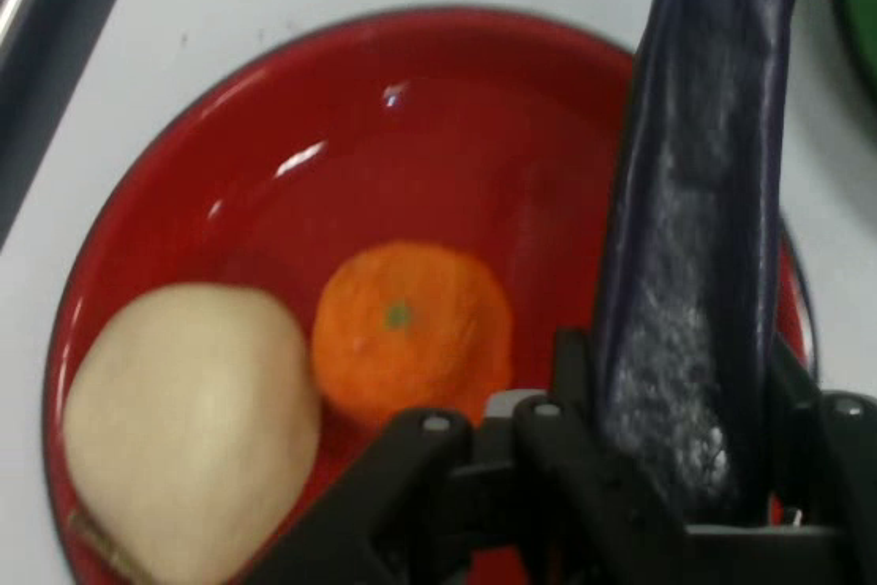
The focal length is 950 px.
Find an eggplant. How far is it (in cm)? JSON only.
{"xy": [686, 291], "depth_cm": 16.2}
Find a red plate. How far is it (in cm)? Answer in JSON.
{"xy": [462, 127], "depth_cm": 34.1}
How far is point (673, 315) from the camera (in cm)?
16.1
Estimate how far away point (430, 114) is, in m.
0.344
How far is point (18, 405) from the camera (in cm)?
34.6
